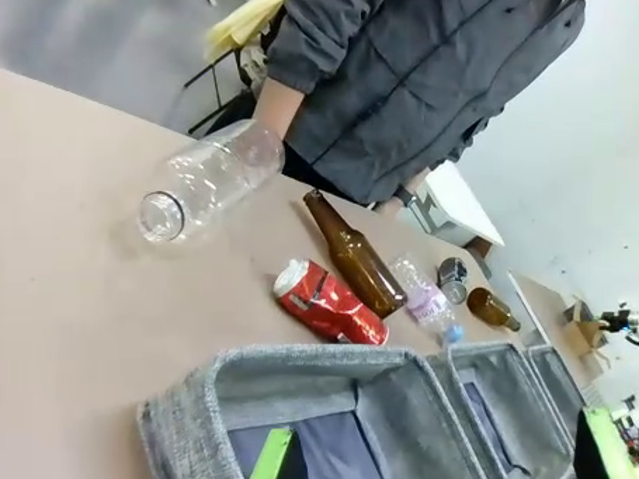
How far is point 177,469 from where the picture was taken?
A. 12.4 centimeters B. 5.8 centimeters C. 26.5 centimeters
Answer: C. 26.5 centimeters
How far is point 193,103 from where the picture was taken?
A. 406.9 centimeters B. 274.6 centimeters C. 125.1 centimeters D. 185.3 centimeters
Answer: B. 274.6 centimeters
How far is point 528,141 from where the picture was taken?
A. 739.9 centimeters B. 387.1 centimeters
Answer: B. 387.1 centimeters
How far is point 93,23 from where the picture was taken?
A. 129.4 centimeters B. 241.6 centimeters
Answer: B. 241.6 centimeters
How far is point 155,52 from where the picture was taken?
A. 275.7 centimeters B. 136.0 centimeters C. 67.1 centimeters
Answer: A. 275.7 centimeters
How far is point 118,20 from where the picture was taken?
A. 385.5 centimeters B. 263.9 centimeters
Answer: B. 263.9 centimeters
